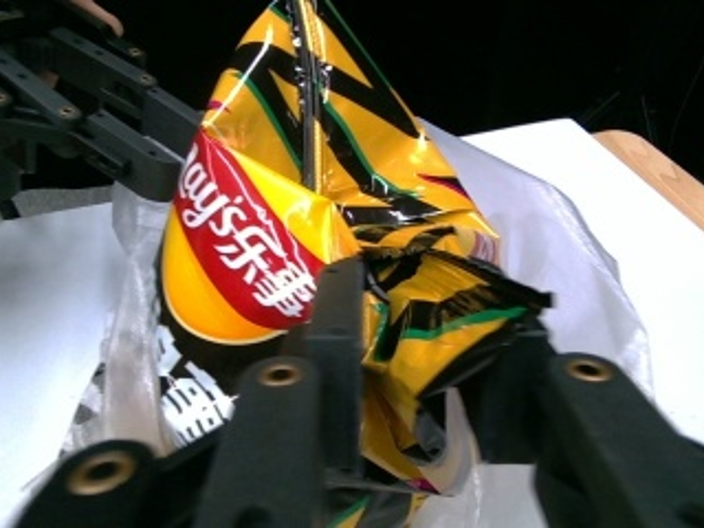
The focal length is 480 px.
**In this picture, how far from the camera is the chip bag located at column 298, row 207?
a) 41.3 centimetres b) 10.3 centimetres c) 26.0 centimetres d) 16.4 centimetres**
b

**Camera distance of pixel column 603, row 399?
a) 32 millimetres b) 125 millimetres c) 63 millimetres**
c

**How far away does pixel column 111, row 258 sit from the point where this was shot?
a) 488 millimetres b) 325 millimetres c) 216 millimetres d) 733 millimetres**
b

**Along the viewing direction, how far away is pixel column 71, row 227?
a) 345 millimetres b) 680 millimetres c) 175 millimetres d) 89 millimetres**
a

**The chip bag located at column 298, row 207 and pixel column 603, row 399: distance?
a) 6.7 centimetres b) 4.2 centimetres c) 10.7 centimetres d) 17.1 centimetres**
a

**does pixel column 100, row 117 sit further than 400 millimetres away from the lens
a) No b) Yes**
a

